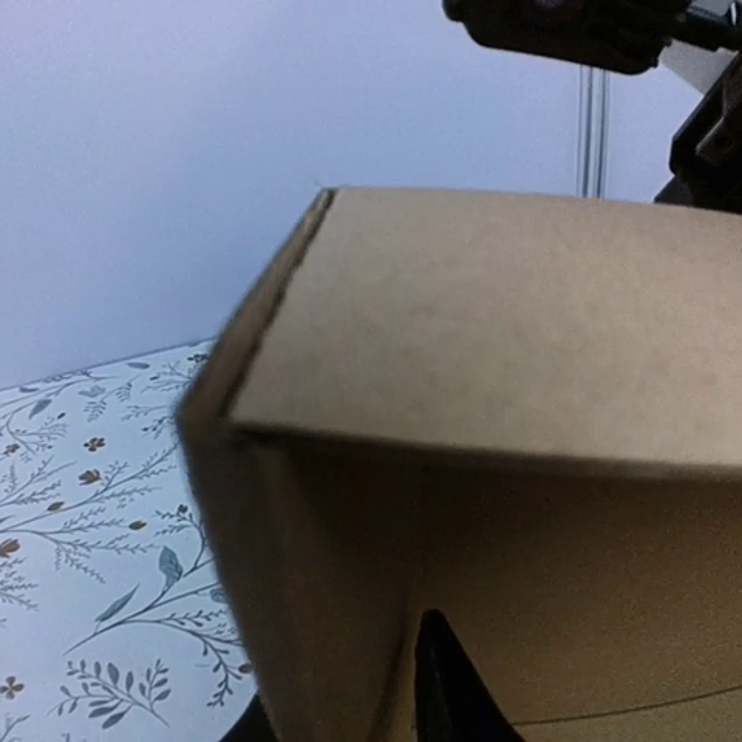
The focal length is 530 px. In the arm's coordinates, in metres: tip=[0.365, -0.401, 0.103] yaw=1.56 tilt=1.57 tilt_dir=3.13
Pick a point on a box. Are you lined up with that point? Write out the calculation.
Box: at (565, 424)
Spot straight below the gripper: (374, 635)
Gap right in the picture: about 0.015 m
Gap up in the picture: about -0.027 m, after correcting for the viewing angle (in raw pixels, the point is above the landing spot)
Picture right, in the arm's axes = (cos(yaw), sin(yaw)) = (cos(1.56), sin(1.56)) = (0.011, 1.000)
Picture up, in the arm's axes = (-sin(yaw), cos(yaw)) = (-1.000, 0.011)
Move = gap right * picture right + gap up * picture up = 0.015 * (0.011, 1.000) + (-0.027) * (-1.000, 0.011) = (0.027, 0.015) m
Goal = tip + move = (0.365, -0.401) + (0.027, 0.015) = (0.392, -0.386) m
Distance to move = sqrt(0.027^2 + 0.015^2) = 0.031 m
Lined up (within 0.02 m)? 0.031 >= 0.02, so no
